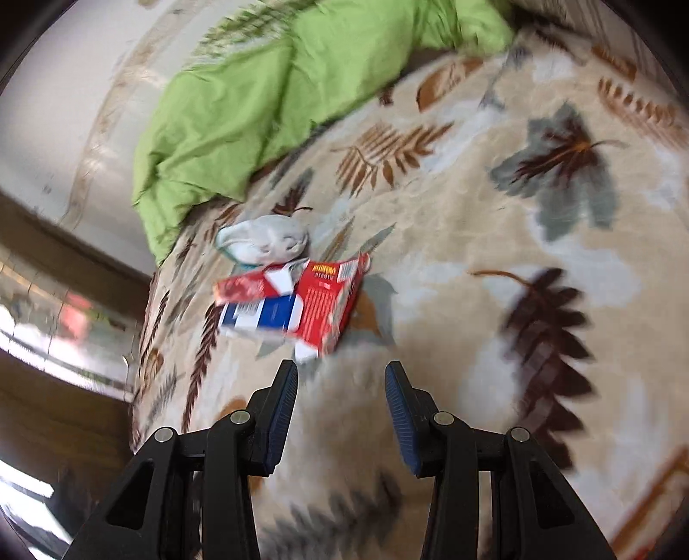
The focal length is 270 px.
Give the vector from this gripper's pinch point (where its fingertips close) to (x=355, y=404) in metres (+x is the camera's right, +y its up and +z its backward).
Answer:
(0.009, -0.040, -0.047)

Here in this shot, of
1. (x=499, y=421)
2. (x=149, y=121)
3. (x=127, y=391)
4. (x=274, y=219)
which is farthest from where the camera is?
(x=127, y=391)

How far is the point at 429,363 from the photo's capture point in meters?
0.157

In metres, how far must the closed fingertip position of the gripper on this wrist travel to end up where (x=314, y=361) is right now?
0.093

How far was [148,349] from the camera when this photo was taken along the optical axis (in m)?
0.535

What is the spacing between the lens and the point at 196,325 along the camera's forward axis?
1.243ft

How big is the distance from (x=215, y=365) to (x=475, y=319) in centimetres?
29.9

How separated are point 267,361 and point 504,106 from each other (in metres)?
0.369

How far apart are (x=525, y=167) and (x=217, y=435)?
25.7 cm

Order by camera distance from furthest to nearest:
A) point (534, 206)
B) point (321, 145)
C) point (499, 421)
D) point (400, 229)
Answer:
point (321, 145)
point (400, 229)
point (534, 206)
point (499, 421)

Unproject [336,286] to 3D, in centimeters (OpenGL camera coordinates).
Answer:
(-0.3, 0.8, -21.5)

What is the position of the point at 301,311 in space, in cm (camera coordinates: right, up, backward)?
(-3.3, -1.3, -22.3)

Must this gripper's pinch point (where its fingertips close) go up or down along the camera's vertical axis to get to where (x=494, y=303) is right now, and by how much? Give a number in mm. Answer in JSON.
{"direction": "up", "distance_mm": 32}

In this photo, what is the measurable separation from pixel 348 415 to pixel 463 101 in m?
0.356

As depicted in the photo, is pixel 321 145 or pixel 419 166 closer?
pixel 419 166

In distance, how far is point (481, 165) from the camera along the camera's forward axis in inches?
7.27

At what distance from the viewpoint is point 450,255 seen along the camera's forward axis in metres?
0.177

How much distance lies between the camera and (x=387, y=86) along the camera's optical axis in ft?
1.164

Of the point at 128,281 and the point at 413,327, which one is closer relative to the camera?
the point at 413,327

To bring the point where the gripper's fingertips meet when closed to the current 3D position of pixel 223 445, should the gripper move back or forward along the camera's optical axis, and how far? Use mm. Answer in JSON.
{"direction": "back", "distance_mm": 67}

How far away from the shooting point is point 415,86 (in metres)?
0.307

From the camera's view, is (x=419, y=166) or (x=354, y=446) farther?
(x=419, y=166)

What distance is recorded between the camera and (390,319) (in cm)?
18.9

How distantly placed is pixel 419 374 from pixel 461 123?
254 mm

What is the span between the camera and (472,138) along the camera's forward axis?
0.656 feet

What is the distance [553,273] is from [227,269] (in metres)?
0.401

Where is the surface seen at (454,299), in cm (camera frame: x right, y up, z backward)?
(7.5, -0.2, -16.3)
